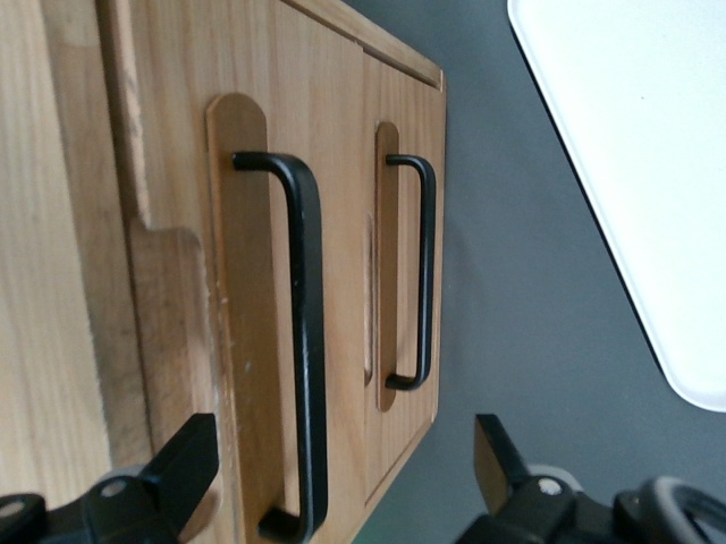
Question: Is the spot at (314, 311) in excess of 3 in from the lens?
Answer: Yes

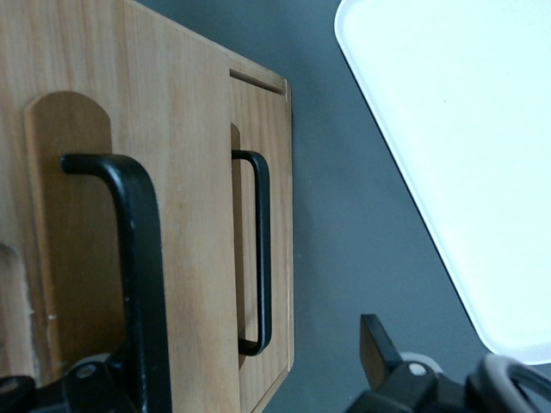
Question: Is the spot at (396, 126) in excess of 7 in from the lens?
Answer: Yes

